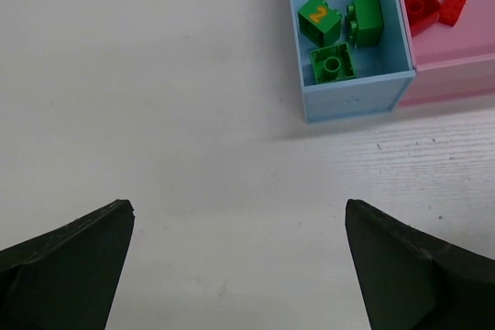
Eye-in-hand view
Distance from the jaw tips to the green brick located at (319, 21) along the approach axis (cm)? Round it. Just the number.
19

Where does the green brick located at (319, 21) sit, left or right, with respect to the gripper?
right

From the jaws, how far left or right is the wide pink bin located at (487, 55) (cm)? Round it. Just the number. Use signs: + is right.
+16

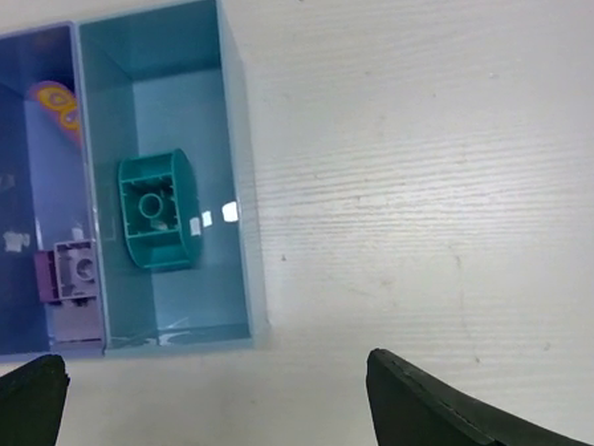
Distance from the jaw tips to the adjoining light blue bin located at (165, 80) along the approach axis (cm)? Round it. Just the number.
23

Where does the adjoining light blue bin located at (165, 80) sit, left or right, with respect to the gripper?
left

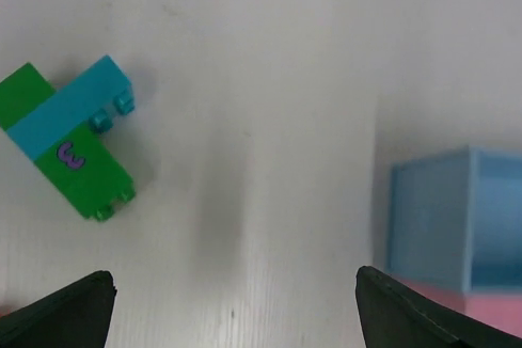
Distance from the jaw tips to the green brick located at (25, 89) along the approach axis (cm)? Round it. Just the number.
10

Where does the green brick located at (25, 89) sit, left or right, with respect to the gripper?
left

